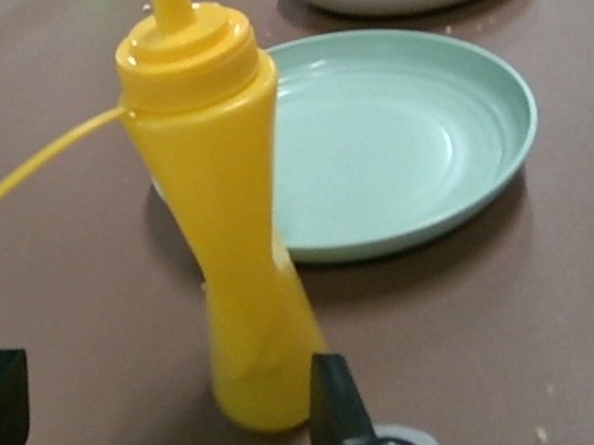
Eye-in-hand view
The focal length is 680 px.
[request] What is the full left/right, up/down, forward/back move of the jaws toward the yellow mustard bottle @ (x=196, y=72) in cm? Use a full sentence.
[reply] For the tool tip to get to the yellow mustard bottle @ (x=196, y=72), move it 1 centimetre to the right, 7 centimetres up and 1 centimetre forward.
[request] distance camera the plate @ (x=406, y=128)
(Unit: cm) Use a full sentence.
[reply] Judging by eye, the plate @ (x=406, y=128) is 37 centimetres from the camera.
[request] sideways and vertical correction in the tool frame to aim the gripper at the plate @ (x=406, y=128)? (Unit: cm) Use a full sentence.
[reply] The sideways and vertical offset from the gripper's axis to the plate @ (x=406, y=128) is 12 centimetres to the right and 4 centimetres up.
